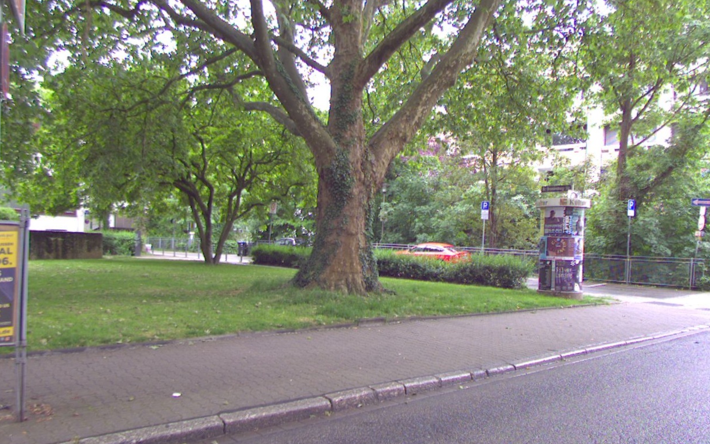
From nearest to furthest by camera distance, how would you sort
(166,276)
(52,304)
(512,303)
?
(52,304), (512,303), (166,276)

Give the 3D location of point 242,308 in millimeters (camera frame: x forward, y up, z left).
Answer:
(9943, -1465, 1993)

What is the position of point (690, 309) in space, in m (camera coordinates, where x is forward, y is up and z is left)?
(15.65, -2.27, -8.92)

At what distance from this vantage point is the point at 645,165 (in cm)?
2698

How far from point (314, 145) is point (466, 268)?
11.6 m

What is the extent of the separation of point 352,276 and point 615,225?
17815 millimetres

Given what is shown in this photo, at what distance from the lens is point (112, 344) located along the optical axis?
702 cm

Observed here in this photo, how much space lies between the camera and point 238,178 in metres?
28.1

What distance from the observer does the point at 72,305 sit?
9.44 meters

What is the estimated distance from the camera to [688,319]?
13233 mm

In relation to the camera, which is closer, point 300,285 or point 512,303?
point 300,285

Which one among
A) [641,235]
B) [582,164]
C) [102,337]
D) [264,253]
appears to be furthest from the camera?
[582,164]

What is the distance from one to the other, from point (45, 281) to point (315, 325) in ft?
27.0

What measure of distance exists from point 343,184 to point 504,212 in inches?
978

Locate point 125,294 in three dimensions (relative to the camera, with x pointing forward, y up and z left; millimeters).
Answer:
(11512, -1436, 4718)

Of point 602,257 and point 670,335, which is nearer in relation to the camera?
point 670,335

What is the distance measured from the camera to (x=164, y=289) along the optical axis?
12.7 meters

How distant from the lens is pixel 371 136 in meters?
13.3

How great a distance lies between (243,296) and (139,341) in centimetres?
419

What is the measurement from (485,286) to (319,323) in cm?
942

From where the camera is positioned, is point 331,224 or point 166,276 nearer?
point 331,224

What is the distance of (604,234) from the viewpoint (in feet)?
93.6

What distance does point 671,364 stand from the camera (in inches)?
317
